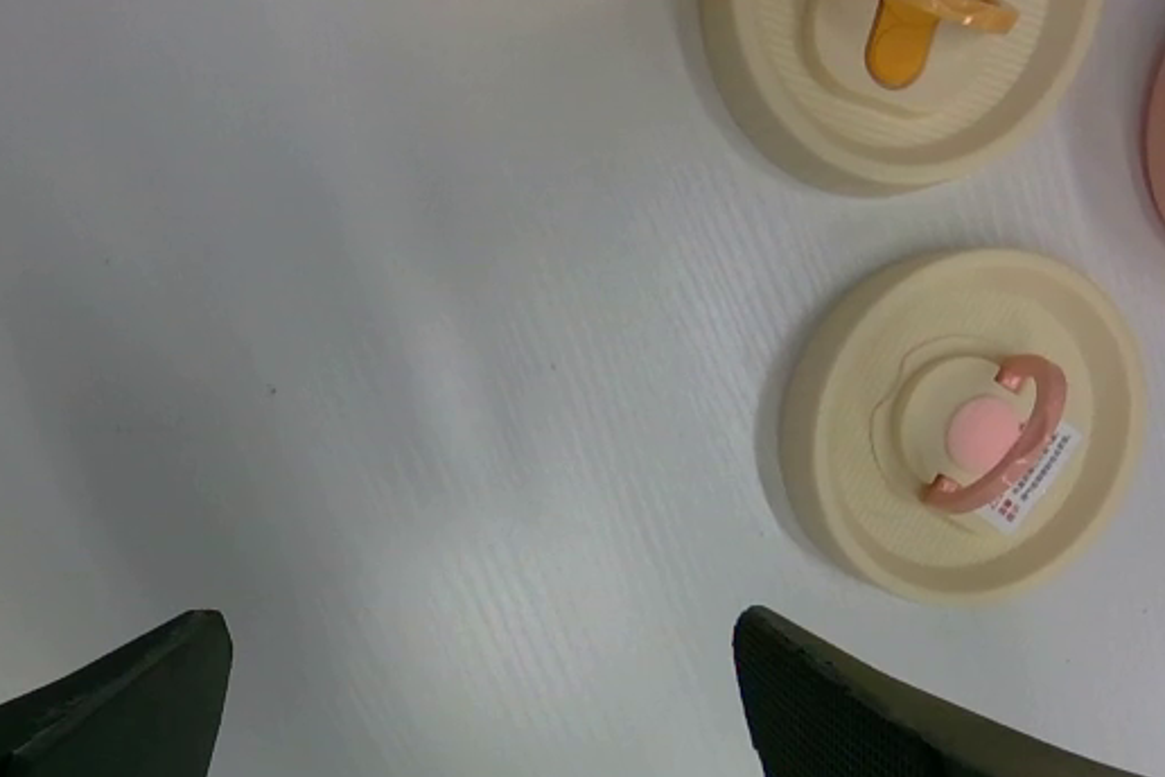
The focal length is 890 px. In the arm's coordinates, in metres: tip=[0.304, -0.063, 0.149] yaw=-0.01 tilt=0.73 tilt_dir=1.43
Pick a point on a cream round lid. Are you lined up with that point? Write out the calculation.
Cream round lid: pixel (965, 403)
Spot straight below the gripper: (431, 518)
Offset right in the picture ≈ 0.168 m
Offset up in the picture ≈ 0.036 m
Picture right, in the arm's axes = (cos(yaw), sin(yaw)) = (cos(-0.01), sin(-0.01)) = (1.000, -0.010)
Picture up, in the arm's axes = (-sin(yaw), cos(yaw)) = (0.010, 1.000)
Move = offset right × picture right + offset up × picture up = 0.168 × (1.000, -0.010) + 0.036 × (0.010, 1.000) = (0.168, 0.034) m
New position = tip + move = (0.304, -0.063) + (0.168, 0.034) = (0.472, -0.029) m
Distance to move = √(0.168² + 0.034²) = 0.171 m
Lined up (within 0.02 m)? 0.171 ≥ 0.02, so no
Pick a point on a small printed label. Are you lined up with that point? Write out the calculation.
Small printed label: pixel (1005, 511)
Spot straight below the gripper: (431, 518)
Offset right in the picture ≈ 0.186 m
Offset up in the picture ≈ 0.000 m
Picture right, in the arm's axes = (cos(yaw), sin(yaw)) = (cos(-0.01), sin(-0.01)) = (1.000, -0.010)
Picture up, in the arm's axes = (-sin(yaw), cos(yaw)) = (0.010, 1.000)
Move = offset right × picture right + offset up × picture up = 0.186 × (1.000, -0.010) + 0.000 × (0.010, 1.000) = (0.186, -0.002) m
New position = tip + move = (0.304, -0.063) + (0.186, -0.002) = (0.490, -0.065) m
Distance to move = √(0.186² + (-0.002)²) = 0.186 m
Lined up (within 0.02 m)? 0.186 ≥ 0.02, so no
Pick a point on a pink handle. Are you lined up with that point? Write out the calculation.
Pink handle: pixel (944, 493)
Spot straight below the gripper: (431, 518)
Offset right in the picture ≈ 0.162 m
Offset up in the picture ≈ 0.007 m
Picture right, in the arm's axes = (cos(yaw), sin(yaw)) = (cos(-0.01), sin(-0.01)) = (1.000, -0.010)
Picture up, in the arm's axes = (-sin(yaw), cos(yaw)) = (0.010, 1.000)
Move = offset right × picture right + offset up × picture up = 0.162 × (1.000, -0.010) + 0.007 × (0.010, 1.000) = (0.162, 0.005) m
New position = tip + move = (0.304, -0.063) + (0.162, 0.005) = (0.466, -0.058) m
Distance to move = √(0.162² + 0.005²) = 0.162 m
Lined up (within 0.02 m)? 0.162 ≥ 0.02, so no
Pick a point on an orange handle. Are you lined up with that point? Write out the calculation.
Orange handle: pixel (976, 10)
Spot straight below the gripper: (431, 518)
Offset right in the picture ≈ 0.147 m
Offset up in the picture ≈ 0.140 m
Picture right, in the arm's axes = (cos(yaw), sin(yaw)) = (cos(-0.01), sin(-0.01)) = (1.000, -0.010)
Picture up, in the arm's axes = (-sin(yaw), cos(yaw)) = (0.010, 1.000)
Move = offset right × picture right + offset up × picture up = 0.147 × (1.000, -0.010) + 0.140 × (0.010, 1.000) = (0.148, 0.139) m
New position = tip + move = (0.304, -0.063) + (0.148, 0.139) = (0.452, 0.076) m
Distance to move = √(0.148² + 0.139²) = 0.203 m
Lined up (within 0.02 m)? 0.203 ≥ 0.02, so no
